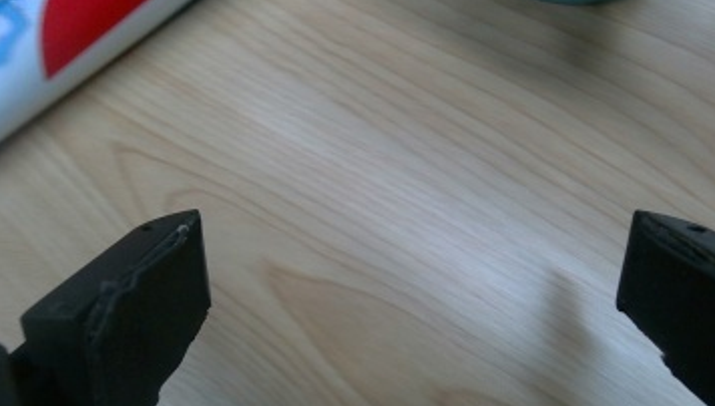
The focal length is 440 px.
<question>How much further from the lens than the surface at (462, 350) is the surface at (71, 117)?</question>
<answer>~4.4 cm</answer>
<question>how far is it the surface at (252, 31) to the surface at (529, 290)</question>
<answer>~13.0 cm</answer>
<question>What is the depth value of the surface at (497, 224)?</question>
<answer>~12.4 cm</answer>
